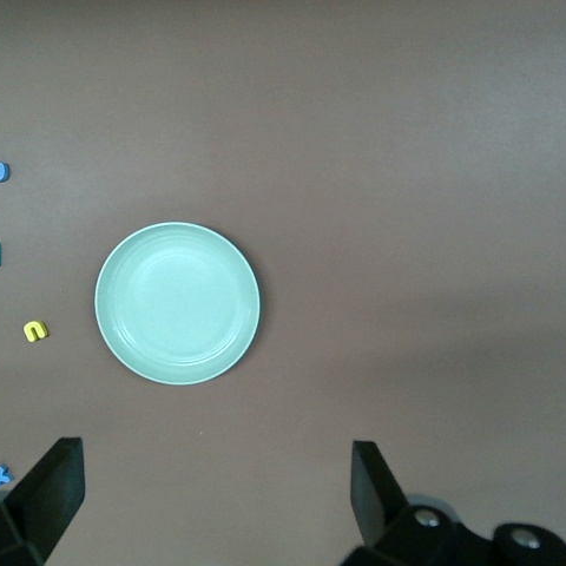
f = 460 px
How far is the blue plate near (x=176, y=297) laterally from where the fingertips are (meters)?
left 0.079
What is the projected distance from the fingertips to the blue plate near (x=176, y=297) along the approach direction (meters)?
0.406
